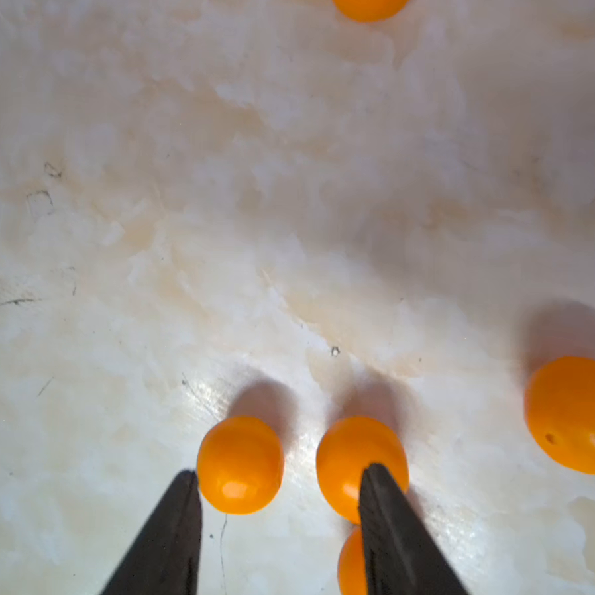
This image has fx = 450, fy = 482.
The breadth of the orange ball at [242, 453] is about 3.1 cm.
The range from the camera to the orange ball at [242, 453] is 15.6 cm.
